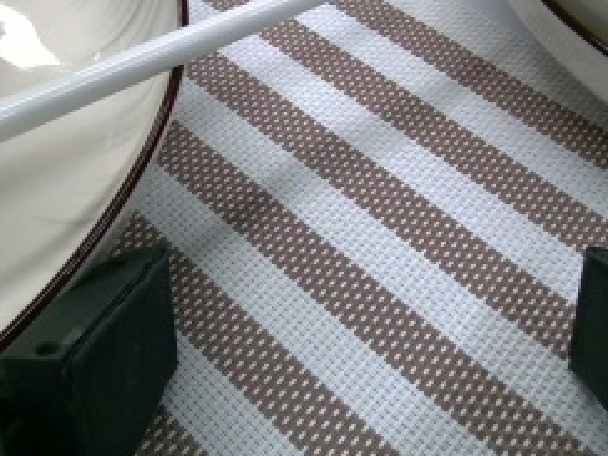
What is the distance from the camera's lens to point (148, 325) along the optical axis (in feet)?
0.266

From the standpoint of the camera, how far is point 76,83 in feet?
0.293

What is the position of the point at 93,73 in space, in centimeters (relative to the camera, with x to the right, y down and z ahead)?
(-3.4, -2.5, 9.0)

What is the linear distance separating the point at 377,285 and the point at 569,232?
4.3cm

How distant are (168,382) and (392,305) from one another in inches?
1.76

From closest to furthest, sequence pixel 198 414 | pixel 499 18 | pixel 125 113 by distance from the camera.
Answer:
pixel 198 414
pixel 125 113
pixel 499 18

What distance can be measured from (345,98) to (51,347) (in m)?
0.094

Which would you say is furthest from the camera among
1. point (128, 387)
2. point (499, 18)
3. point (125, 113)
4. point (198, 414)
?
point (499, 18)

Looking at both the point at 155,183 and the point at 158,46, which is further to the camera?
the point at 155,183

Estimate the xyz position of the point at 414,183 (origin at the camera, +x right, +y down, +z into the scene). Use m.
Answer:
(0.025, -0.010, 0.120)

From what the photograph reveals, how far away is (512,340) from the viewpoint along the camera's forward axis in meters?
0.101

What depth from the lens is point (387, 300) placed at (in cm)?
10.6

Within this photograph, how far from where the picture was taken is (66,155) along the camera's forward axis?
116mm

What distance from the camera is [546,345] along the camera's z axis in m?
0.100

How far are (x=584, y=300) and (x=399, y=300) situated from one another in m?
0.035

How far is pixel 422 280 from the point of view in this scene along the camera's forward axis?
0.108 metres

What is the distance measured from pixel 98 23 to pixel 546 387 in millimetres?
128

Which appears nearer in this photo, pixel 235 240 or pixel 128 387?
pixel 128 387

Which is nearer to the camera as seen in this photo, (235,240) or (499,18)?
(235,240)

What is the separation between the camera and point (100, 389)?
66 mm

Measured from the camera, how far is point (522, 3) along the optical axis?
11.4 centimetres

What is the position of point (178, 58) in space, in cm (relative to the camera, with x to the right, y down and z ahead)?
(-2.1, -2.9, 9.4)

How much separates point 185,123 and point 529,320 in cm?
8.9
